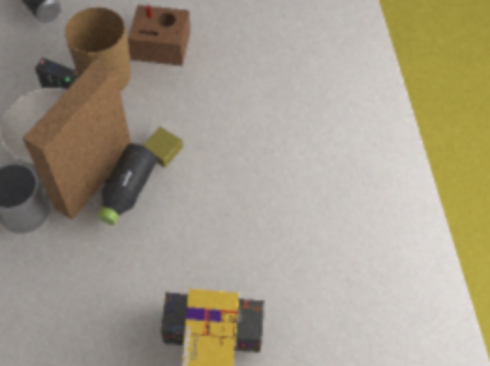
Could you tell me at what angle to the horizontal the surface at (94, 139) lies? 90 deg
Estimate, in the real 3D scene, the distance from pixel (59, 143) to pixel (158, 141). 9.1 inches
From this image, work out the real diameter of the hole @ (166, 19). 1.4 inches
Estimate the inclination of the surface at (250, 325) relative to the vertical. 90 deg
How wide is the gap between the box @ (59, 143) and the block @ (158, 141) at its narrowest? 0.8 inches
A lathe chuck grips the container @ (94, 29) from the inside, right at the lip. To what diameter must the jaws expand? 3.9 inches
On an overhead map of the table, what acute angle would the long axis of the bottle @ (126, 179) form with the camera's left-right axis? 69 deg
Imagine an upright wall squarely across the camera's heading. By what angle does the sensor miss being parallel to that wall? 61 deg
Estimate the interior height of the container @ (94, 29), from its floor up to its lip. 4.7 inches
